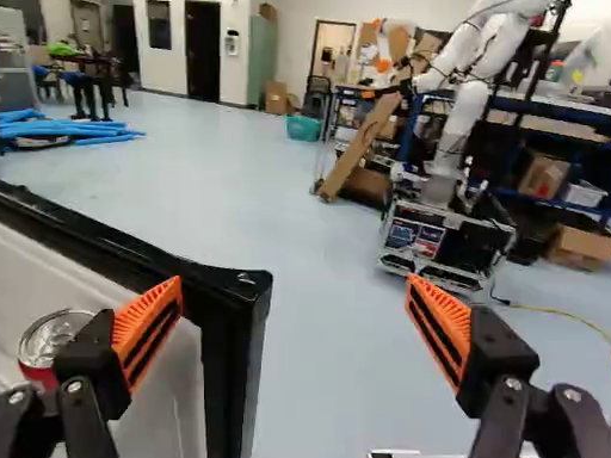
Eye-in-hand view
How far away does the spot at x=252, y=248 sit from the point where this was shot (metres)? 1.62 metres
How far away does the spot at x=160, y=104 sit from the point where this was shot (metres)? 5.48 metres
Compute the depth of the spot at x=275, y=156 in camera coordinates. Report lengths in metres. 3.38 metres
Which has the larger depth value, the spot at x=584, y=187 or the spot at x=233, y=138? the spot at x=233, y=138
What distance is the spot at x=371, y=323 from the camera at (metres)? 1.30 metres
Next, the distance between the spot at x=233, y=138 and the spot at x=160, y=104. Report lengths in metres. 2.79 metres
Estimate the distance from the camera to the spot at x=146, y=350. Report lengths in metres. 0.14 metres
